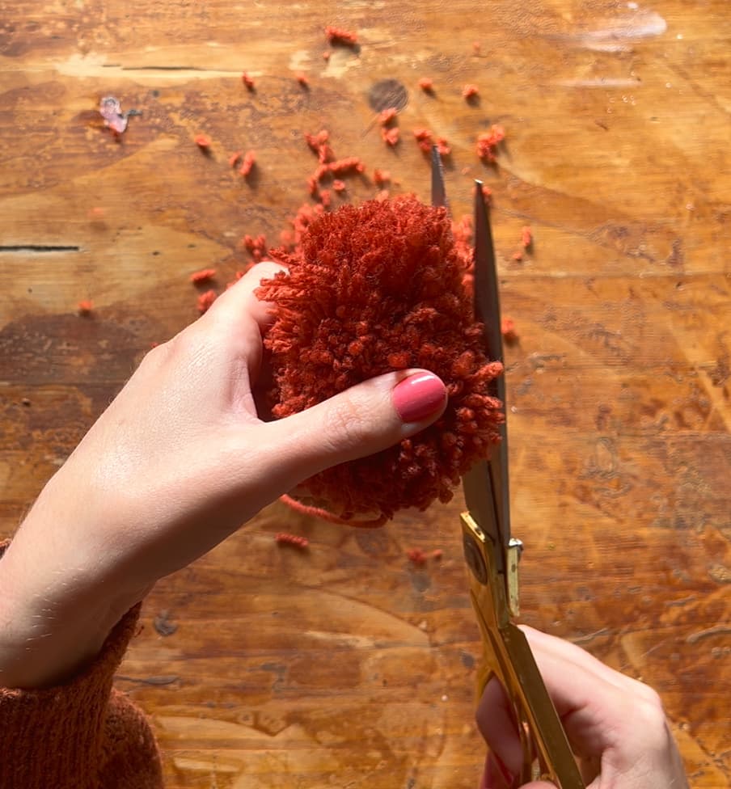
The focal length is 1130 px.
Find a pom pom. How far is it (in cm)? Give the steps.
Location: (381, 330)
Opposite edges: (352, 206), (417, 507)
Size in pixels = sqrt((417 - 352)^2 + (507 - 206)^2) = 308 px
Real size ≈ 8.9 cm
Depth = focal length * real size / size in pixels = 1130 * 8.9 / 308 = 32.7 cm
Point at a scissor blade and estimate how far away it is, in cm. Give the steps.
Location: (495, 469)
Opposite edges: (479, 181), (498, 569)
Size in pixels = sqrt((498 - 479)^2 + (569 - 181)^2) = 388 px
Real size ≈ 12.5 cm
Depth = focal length * real size / size in pixels = 1130 * 12.5 / 388 = 36.4 cm
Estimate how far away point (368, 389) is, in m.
0.321
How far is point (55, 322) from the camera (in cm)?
46.6
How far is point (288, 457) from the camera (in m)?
0.328
